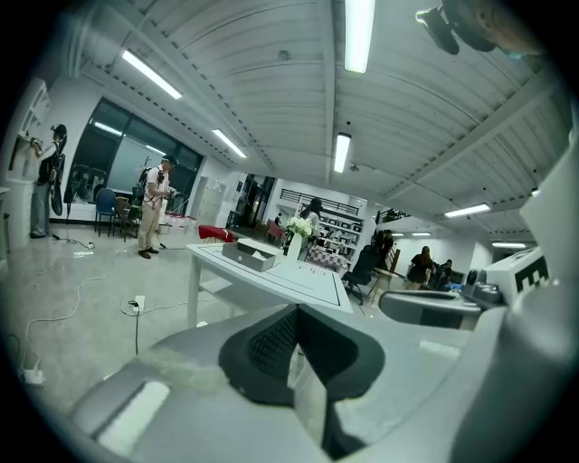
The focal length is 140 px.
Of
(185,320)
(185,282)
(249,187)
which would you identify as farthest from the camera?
(249,187)

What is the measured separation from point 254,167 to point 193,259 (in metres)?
4.421

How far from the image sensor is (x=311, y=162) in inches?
126.95

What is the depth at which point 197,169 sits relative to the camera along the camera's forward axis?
3.639 metres

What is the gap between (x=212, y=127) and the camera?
2.486 m

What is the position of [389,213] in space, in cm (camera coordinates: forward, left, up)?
(407.4, -334.7, 72.4)

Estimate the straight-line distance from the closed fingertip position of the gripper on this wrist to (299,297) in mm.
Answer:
376

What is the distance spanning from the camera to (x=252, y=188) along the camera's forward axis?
447.4cm

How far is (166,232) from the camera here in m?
2.632

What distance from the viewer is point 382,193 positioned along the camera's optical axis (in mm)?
3411

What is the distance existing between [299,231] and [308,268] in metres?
0.245

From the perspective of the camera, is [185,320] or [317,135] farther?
[317,135]

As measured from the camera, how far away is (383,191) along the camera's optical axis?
3.290 metres

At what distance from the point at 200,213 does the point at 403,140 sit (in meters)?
5.044

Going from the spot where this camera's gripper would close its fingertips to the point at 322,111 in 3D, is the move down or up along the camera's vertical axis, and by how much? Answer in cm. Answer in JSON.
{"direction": "up", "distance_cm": 191.0}

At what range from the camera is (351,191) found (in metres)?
3.637

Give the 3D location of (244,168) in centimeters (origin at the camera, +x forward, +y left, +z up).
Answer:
(424.5, 160.1, 226.3)

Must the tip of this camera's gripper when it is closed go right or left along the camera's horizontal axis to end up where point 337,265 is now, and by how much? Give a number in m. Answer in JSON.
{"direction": "right", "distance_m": 0.788}

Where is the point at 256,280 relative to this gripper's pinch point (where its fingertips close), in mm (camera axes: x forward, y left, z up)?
(367, 137, -115)

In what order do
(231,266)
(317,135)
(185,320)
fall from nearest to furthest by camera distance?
(231,266) → (185,320) → (317,135)

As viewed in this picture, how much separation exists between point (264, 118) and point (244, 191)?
2689 mm

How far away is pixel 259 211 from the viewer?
4551mm

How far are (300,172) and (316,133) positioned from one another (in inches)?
71.61

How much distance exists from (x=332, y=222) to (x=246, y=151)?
3070mm

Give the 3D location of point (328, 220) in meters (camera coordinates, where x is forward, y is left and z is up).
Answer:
(3.532, -0.983, 0.390)

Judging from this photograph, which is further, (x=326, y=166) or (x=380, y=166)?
(x=326, y=166)
